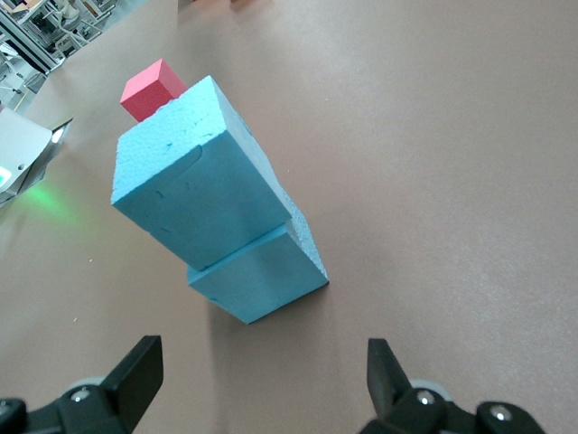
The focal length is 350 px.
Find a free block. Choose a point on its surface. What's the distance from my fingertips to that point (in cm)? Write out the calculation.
Where the fingertips would meet: pixel (268, 345), depth ≈ 16.4 cm
Free block: pixel (155, 85), depth ≈ 42.0 cm
Ahead = object depth − fingertip depth = 42.0 − 16.4 = 25.6 cm
Right of the fingertips ≈ -15.3 cm
Down from the fingertips ≈ -22.0 cm
Distance = √(ahead² + right² + down²) = √(25.6² + (-15.3)² + (-22.0)²) = 37.1 cm
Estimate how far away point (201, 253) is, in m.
0.180
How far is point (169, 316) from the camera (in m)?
0.268
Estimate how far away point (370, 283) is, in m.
0.210
